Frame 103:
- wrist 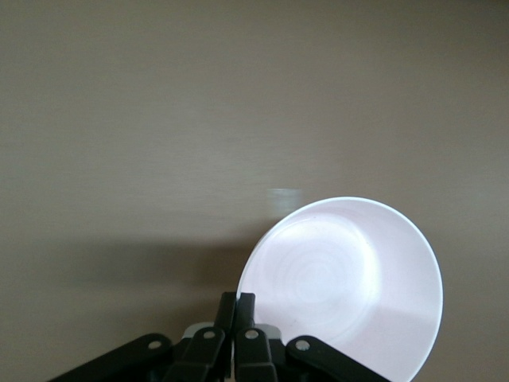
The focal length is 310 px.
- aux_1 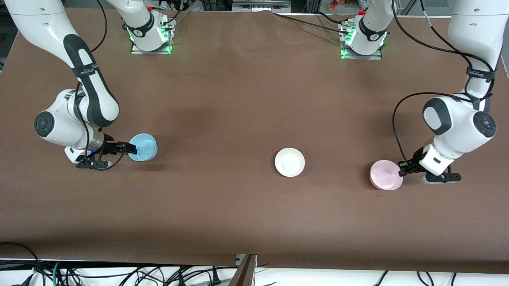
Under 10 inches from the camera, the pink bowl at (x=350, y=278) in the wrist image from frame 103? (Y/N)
Y.
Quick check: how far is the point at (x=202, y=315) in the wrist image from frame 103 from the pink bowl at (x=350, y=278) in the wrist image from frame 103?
4.5 inches.
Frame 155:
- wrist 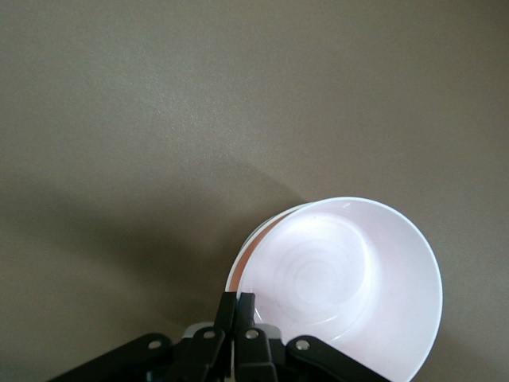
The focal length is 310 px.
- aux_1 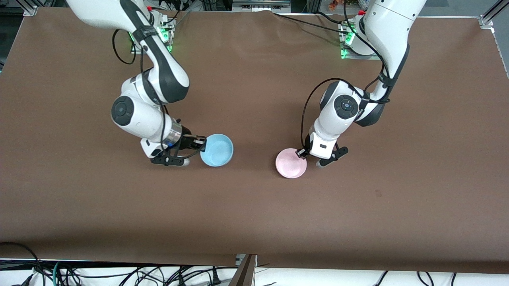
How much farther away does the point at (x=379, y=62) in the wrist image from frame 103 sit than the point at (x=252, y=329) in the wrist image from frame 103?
6.0 inches.
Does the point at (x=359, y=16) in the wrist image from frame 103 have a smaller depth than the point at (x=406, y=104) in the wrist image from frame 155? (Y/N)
N.
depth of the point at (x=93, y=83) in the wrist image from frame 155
7.5 inches.
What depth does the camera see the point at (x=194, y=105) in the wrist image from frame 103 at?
9.7 inches.
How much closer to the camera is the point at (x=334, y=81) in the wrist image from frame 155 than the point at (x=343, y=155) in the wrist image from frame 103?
1.6 inches.
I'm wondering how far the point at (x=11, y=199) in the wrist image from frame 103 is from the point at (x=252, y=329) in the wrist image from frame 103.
8.2 inches.
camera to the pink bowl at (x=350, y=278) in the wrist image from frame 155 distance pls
8.2 inches.
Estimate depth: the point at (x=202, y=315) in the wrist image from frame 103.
9.2 inches.
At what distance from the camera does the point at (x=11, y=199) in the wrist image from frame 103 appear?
8.7 inches.
